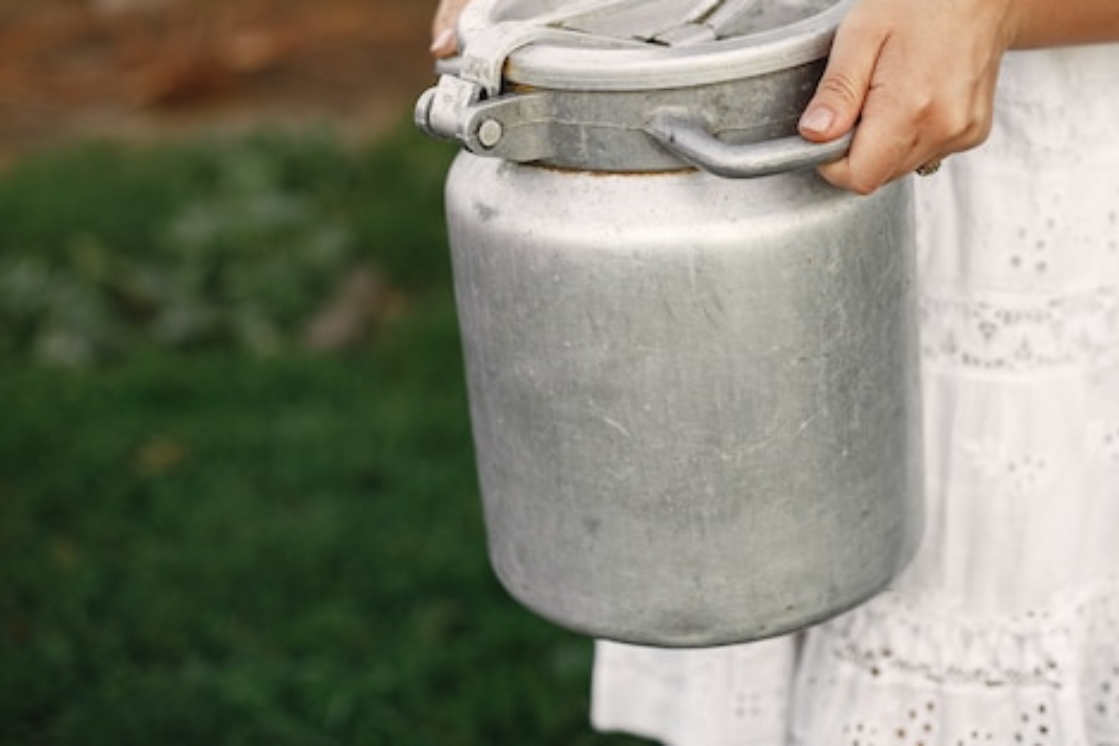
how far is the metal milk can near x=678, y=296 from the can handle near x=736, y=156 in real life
It comes to 0.09 metres.
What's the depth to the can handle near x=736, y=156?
1.30 metres.
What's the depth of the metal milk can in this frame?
About 1.34 metres.
